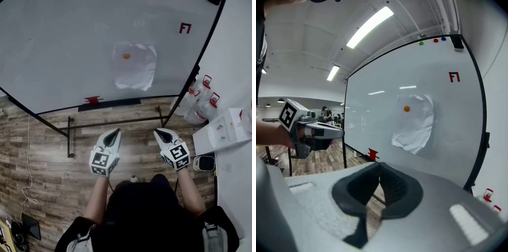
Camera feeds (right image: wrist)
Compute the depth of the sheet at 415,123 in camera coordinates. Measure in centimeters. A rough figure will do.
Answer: Approximately 37 cm.
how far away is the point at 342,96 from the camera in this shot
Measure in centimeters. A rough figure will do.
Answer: Depth: 429 cm.
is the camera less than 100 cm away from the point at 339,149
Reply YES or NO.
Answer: NO
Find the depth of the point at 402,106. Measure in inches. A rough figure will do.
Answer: I'd estimate 16 in.
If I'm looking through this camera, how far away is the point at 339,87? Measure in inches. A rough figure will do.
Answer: 156 in or so.
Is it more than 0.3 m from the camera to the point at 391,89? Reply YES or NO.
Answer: YES
